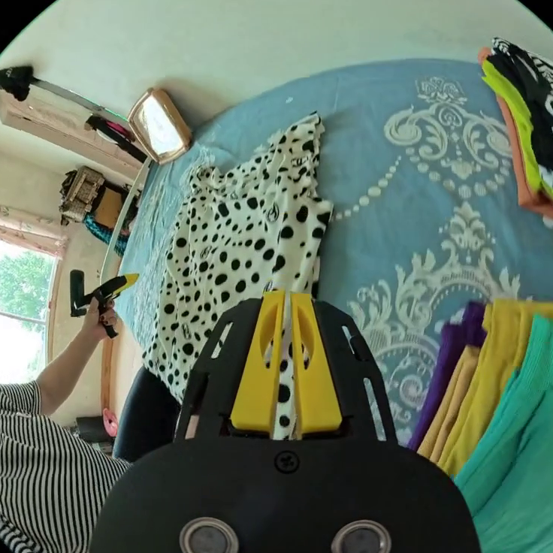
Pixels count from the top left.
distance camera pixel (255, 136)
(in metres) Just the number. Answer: 0.60
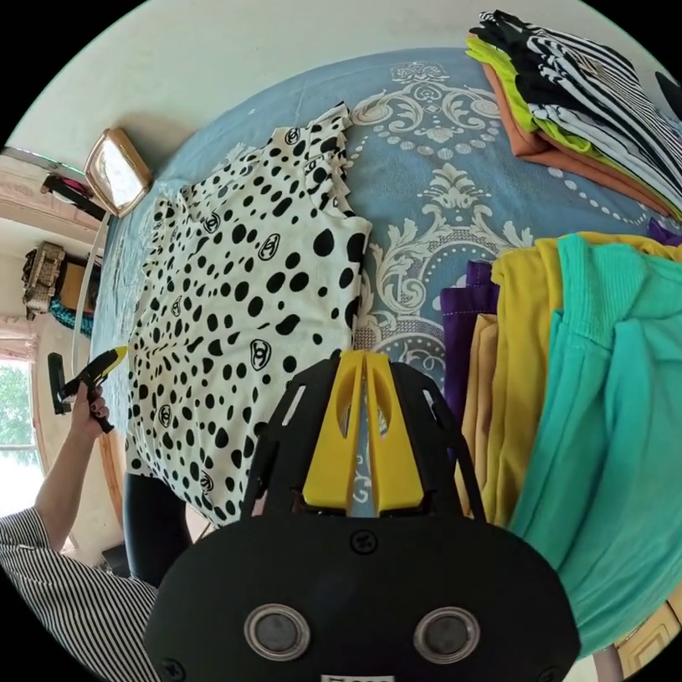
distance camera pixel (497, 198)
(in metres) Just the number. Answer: 0.21
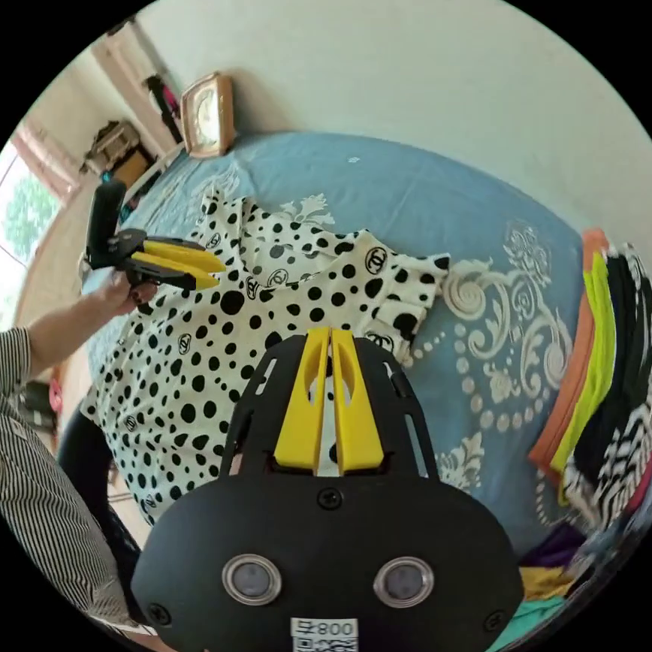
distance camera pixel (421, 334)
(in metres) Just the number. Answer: 0.27
